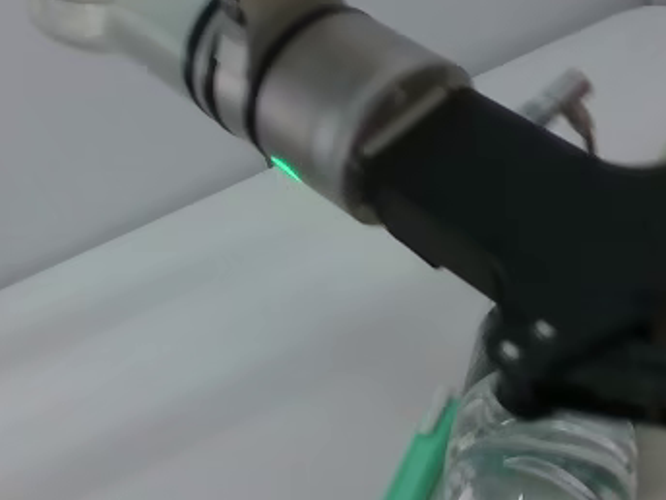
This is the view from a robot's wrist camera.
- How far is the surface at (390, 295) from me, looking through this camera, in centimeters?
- 63.1cm or so.
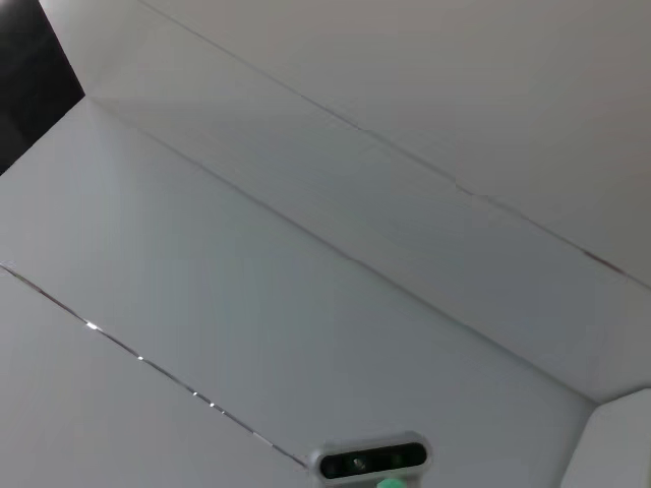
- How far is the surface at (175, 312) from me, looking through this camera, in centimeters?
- 105.4cm or so.
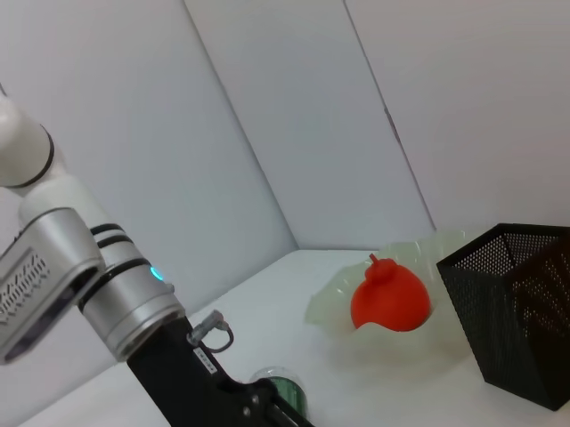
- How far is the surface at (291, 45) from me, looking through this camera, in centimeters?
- 78.9cm or so.
